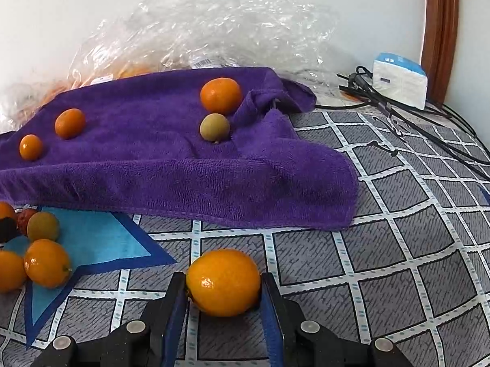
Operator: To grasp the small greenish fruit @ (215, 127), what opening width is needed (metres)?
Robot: 0.025 metres
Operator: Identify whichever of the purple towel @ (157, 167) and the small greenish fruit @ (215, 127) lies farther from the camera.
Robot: The small greenish fruit
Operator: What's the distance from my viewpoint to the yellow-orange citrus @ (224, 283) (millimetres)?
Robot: 100 millimetres
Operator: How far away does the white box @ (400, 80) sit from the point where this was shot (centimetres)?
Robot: 24.9 centimetres
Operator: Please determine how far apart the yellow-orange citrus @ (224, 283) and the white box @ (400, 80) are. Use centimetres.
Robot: 36.8 centimetres
